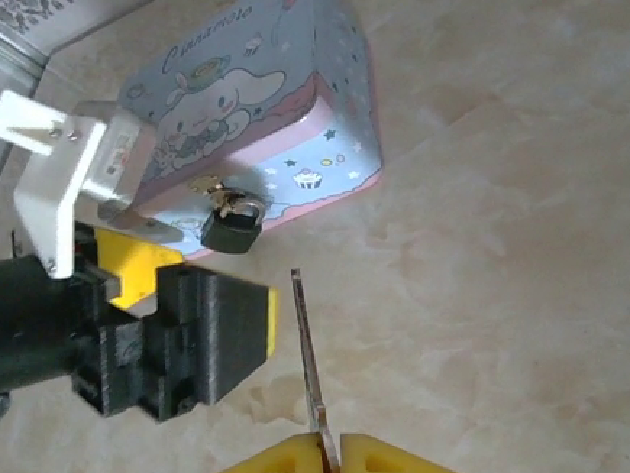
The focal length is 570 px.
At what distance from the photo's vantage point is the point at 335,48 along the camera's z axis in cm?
33.5

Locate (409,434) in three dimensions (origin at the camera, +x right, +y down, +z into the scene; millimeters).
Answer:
(44, 93, 264)

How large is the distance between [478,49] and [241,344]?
22.1cm

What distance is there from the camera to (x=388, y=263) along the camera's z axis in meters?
0.312

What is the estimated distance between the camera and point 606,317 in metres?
0.235

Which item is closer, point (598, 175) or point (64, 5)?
point (598, 175)

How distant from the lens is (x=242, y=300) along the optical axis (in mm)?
250

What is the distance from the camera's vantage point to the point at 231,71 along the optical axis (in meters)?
0.345

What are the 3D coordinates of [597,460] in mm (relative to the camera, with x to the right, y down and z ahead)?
(109, 87, 215)

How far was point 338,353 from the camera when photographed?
30.7cm

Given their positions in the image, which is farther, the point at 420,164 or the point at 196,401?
the point at 420,164

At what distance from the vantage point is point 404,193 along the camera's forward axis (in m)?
0.326

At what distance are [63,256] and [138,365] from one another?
56 mm

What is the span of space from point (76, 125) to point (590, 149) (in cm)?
23.0

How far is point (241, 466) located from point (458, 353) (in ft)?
0.671

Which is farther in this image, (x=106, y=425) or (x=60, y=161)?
(x=106, y=425)

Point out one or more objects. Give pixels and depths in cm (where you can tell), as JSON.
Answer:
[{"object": "thin metal key", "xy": [307, 347]}, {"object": "tiny dark padlock", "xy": [232, 235], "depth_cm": 36.1}]

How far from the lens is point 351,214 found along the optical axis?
343 millimetres
